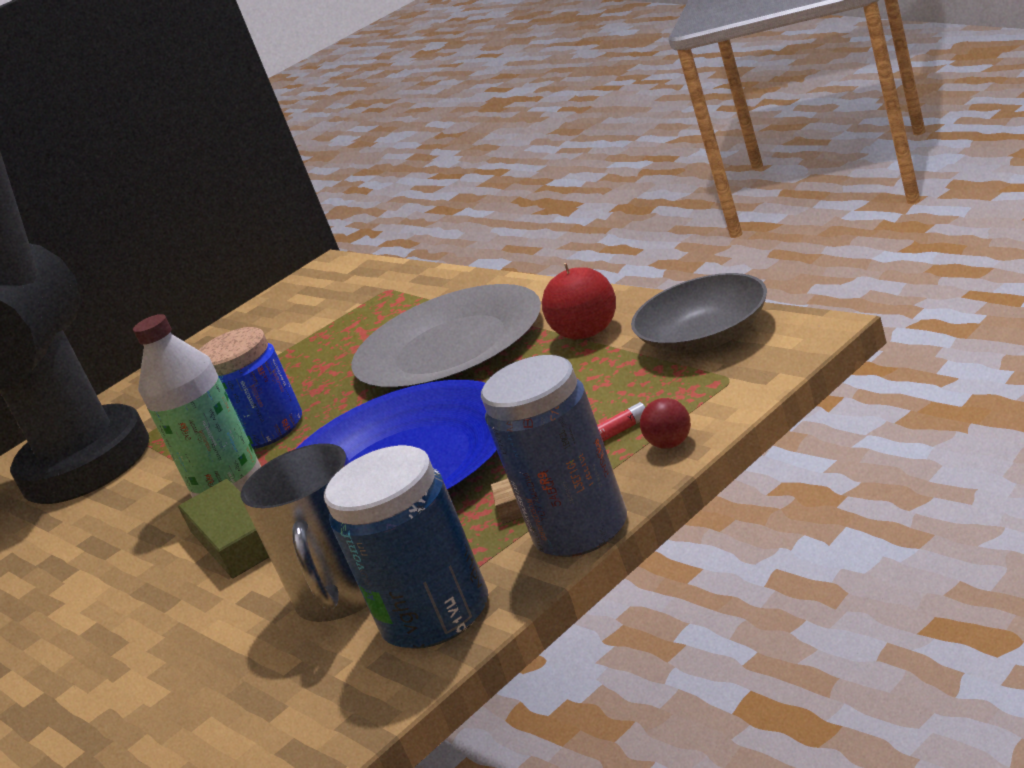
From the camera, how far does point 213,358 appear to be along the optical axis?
1376 millimetres

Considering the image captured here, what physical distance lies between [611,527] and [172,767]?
0.347 metres

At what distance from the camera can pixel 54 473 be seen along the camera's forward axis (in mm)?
1431

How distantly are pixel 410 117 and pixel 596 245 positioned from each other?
1702 millimetres

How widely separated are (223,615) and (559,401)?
1.120 feet

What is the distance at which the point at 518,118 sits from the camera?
4.519m

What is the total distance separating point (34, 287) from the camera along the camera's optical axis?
1397mm

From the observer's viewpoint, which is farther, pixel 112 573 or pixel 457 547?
pixel 112 573

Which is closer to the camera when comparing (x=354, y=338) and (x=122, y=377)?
(x=354, y=338)

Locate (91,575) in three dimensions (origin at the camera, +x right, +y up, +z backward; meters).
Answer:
(-0.368, -0.168, -1.294)

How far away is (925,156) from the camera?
10.675 ft

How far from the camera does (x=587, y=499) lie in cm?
104.9

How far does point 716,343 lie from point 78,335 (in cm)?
76.5

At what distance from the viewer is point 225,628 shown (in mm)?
1144

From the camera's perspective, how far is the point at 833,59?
4.034m

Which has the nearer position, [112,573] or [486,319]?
[112,573]

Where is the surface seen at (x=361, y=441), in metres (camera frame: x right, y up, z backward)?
(-0.136, -0.052, -1.333)
